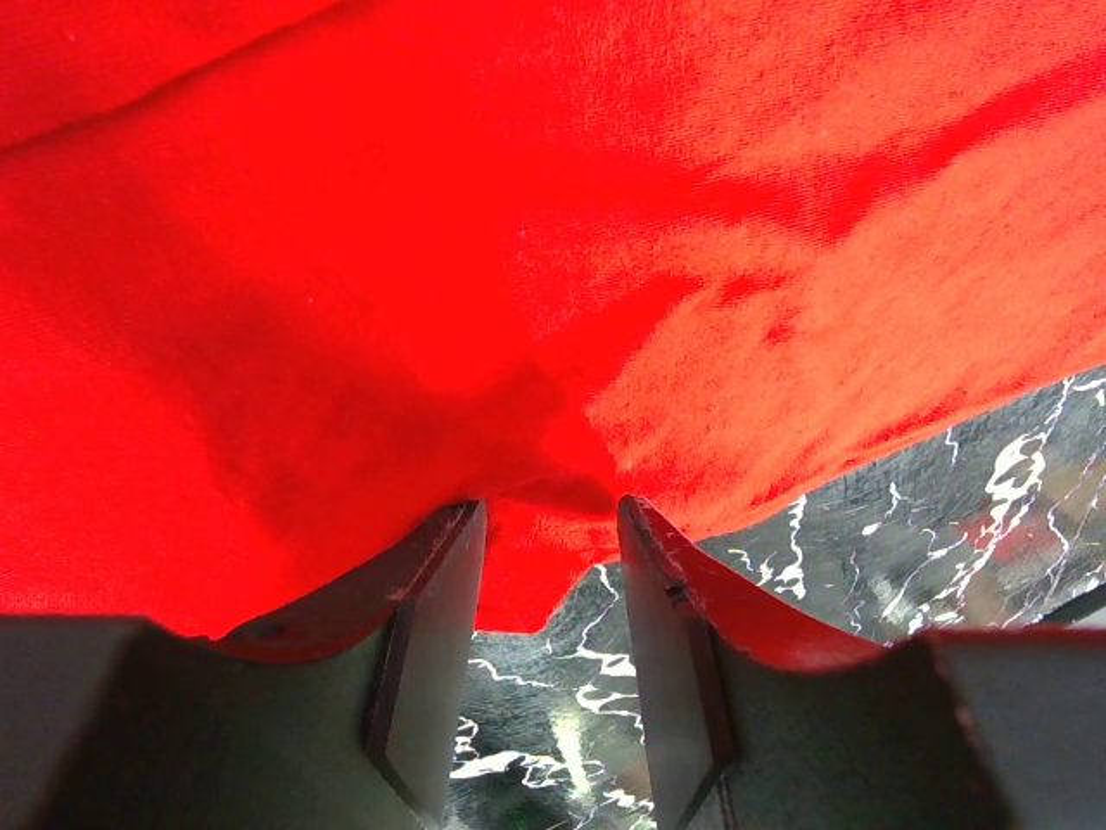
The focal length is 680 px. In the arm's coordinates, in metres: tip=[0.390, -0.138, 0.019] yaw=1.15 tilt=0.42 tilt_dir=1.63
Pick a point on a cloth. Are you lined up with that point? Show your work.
Cloth: at (355, 267)
Where the gripper would land: (543, 502)
Offset right in the image ~ -0.030 m
Offset up in the image ~ 0.063 m
Image right, in the arm's axes = (cos(yaw), sin(yaw)) = (cos(1.15), sin(1.15)) = (0.408, 0.913)
Image up, in the arm's axes = (-sin(yaw), cos(yaw)) = (-0.913, 0.408)
Move = offset right * image right + offset up * image up = -0.030 * (0.408, 0.913) + 0.063 * (-0.913, 0.408) = (-0.070, -0.002) m
Goal = tip + move = (0.390, -0.138) + (-0.070, -0.002) = (0.320, -0.140) m
Length of the move = sqrt((-0.070)**2 + (-0.002)**2) = 0.070 m
Lined up (within 0.02 m)? 0.070 >= 0.02, so no
